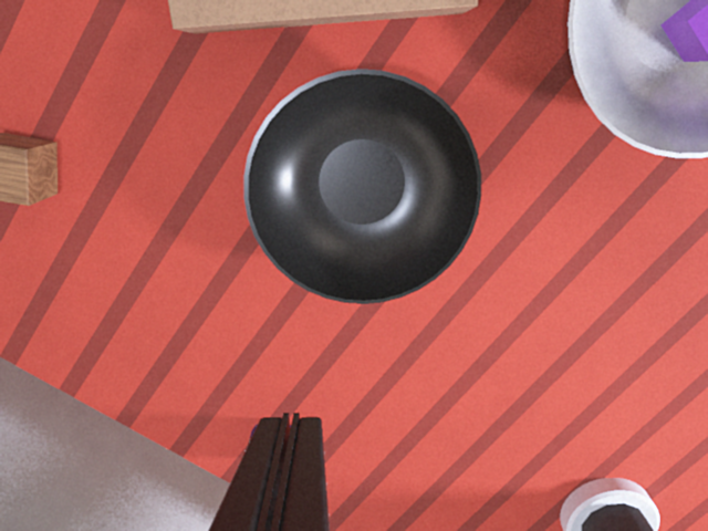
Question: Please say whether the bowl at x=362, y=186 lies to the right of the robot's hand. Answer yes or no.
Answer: Yes

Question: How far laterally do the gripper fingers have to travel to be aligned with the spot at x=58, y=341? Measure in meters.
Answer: Left 0.254 m

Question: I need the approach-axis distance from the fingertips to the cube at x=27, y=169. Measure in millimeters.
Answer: 279 mm

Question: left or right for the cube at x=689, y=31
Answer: Right

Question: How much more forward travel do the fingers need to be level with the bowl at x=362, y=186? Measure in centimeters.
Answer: 31.7 cm

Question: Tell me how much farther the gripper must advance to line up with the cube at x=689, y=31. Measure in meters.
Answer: 0.289 m

